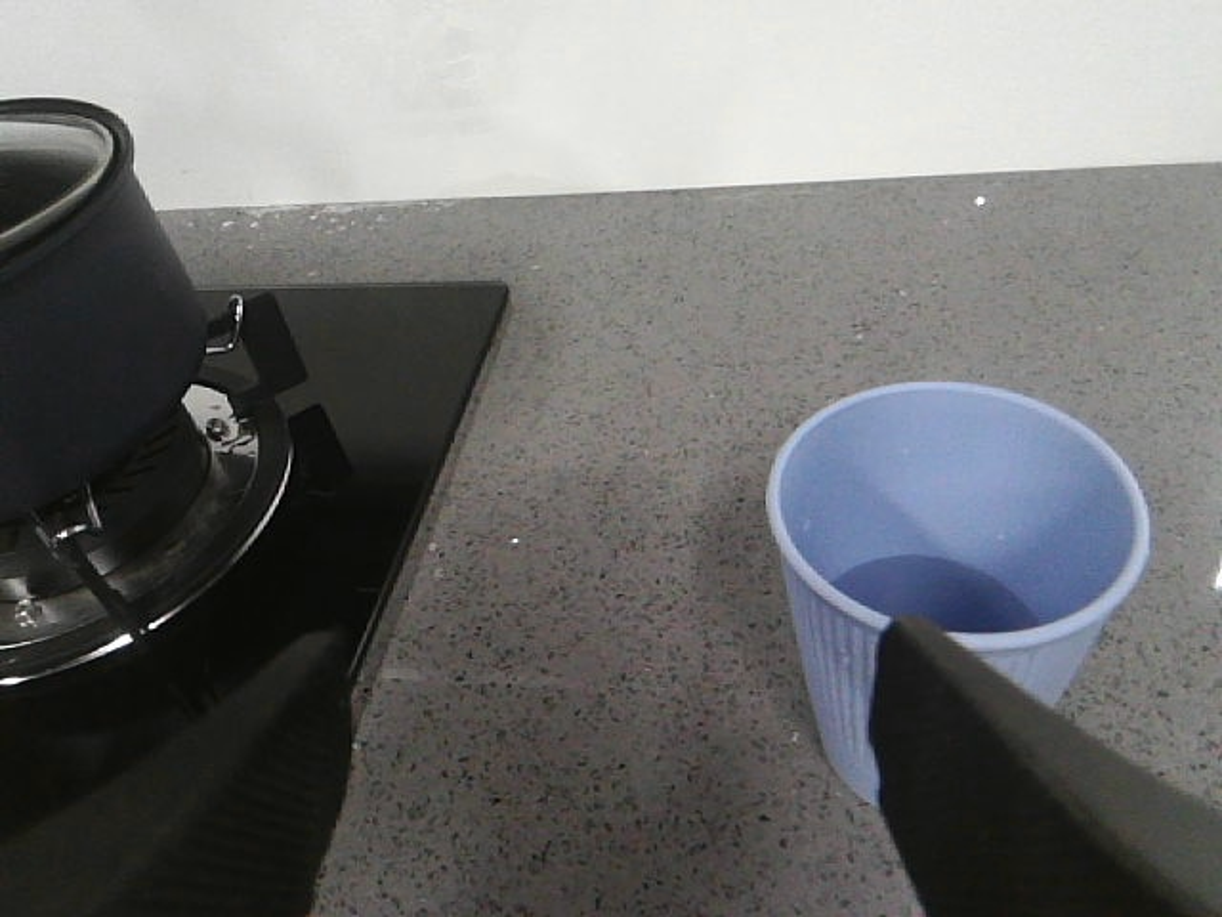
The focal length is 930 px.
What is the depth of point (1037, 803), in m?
0.077
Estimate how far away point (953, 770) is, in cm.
9.3
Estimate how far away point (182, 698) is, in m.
0.322
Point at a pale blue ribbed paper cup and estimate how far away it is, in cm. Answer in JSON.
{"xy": [940, 476], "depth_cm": 25.9}
